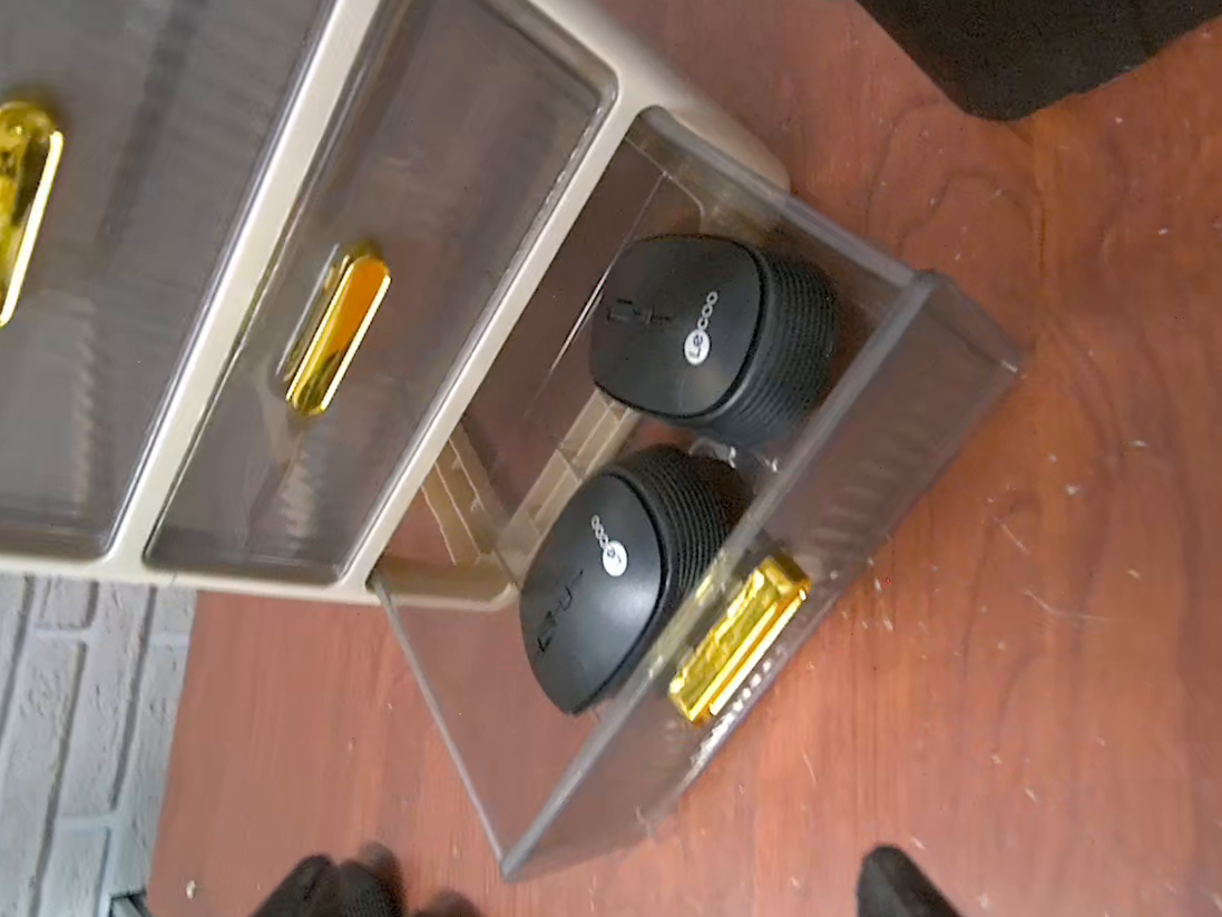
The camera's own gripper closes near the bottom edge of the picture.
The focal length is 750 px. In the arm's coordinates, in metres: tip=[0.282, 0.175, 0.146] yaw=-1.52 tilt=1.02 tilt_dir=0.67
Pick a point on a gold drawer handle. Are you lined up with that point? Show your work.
Gold drawer handle: pixel (21, 137)
Going straight down, the gripper lands at: (990, 813)
Offset right in the picture ≈ -0.109 m
Offset up in the picture ≈ 0.129 m
Picture right, in the arm's axes = (cos(yaw), sin(yaw)) = (cos(-1.52), sin(-1.52)) = (0.051, -0.999)
Picture up, in the arm's axes = (-sin(yaw), cos(yaw)) = (0.999, 0.051)
Move = offset right × picture right + offset up × picture up = -0.109 × (0.051, -0.999) + 0.129 × (0.999, 0.051) = (0.123, 0.115) m
New position = tip + move = (0.282, 0.175) + (0.123, 0.115) = (0.405, 0.290) m
Distance to move = √(0.123² + 0.115²) = 0.168 m
Lined up (within 0.02 m)? 0.168 ≥ 0.02, so no
